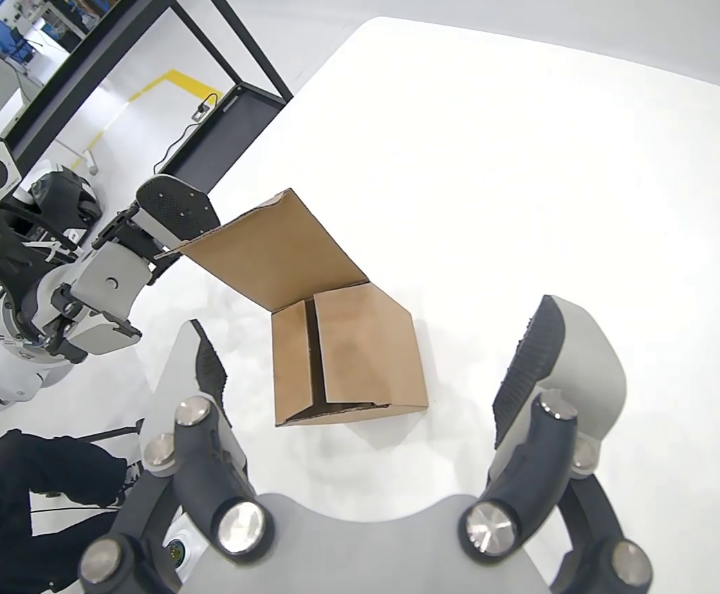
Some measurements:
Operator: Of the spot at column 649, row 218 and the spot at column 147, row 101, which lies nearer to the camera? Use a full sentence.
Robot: The nearer to the camera, of the spot at column 649, row 218 and the spot at column 147, row 101, is the spot at column 649, row 218.
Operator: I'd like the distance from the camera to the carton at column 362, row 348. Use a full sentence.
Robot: The distance between the lens and the carton at column 362, row 348 is 0.208 metres.
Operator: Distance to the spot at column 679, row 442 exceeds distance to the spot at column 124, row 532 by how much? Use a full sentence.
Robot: Depth-wise, the spot at column 679, row 442 exceeds the spot at column 124, row 532 by 0.115 metres.
